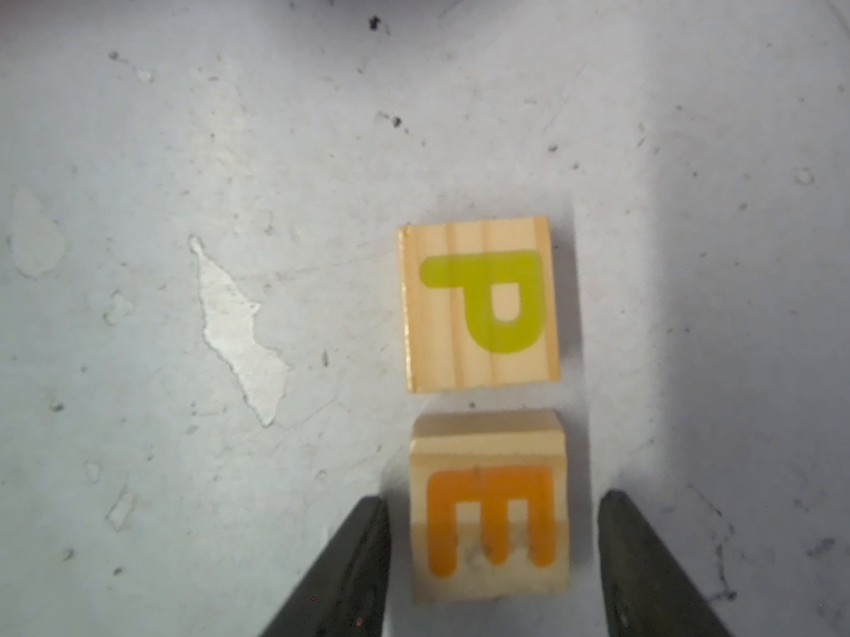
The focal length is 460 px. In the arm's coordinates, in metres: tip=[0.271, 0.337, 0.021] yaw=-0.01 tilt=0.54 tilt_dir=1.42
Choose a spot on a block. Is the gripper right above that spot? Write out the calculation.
Block: at (477, 270)
Spot straight below the gripper: (492, 523)
Gap right in the image ~ -0.004 m
Gap up in the image ~ 0.049 m
Image right, in the arm's axes = (cos(yaw), sin(yaw)) = (cos(-0.01), sin(-0.01)) = (1.000, -0.010)
Image up, in the arm's axes = (-sin(yaw), cos(yaw)) = (0.010, 1.000)
Move = gap right * image right + gap up * image up = -0.004 * (1.000, -0.010) + 0.049 * (0.010, 1.000) = (-0.004, 0.049) m
Target = tip + move = (0.271, 0.337) + (-0.004, 0.049) = (0.267, 0.386) m
Distance to move = sqrt((-0.004)**2 + 0.049**2) = 0.049 m
Lined up (within 0.02 m)? 0.049 >= 0.02, so no
